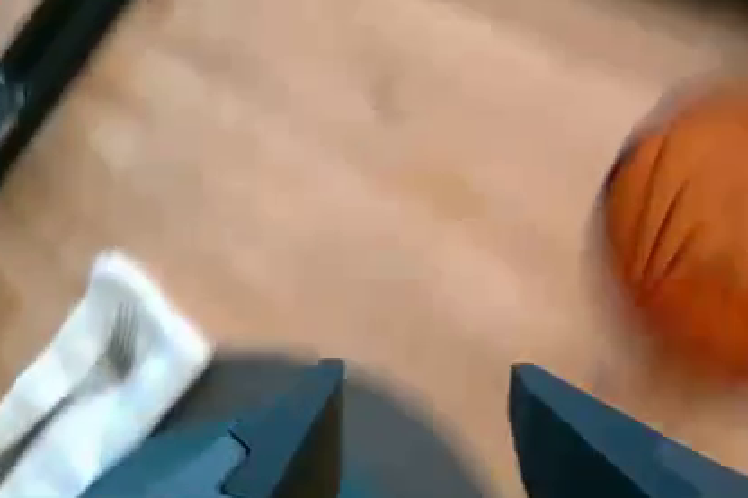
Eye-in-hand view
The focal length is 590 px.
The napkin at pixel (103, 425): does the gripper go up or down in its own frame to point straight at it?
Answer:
Down.
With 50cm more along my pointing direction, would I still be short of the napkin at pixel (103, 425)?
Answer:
No.
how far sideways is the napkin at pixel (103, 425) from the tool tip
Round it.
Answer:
20cm to the left.
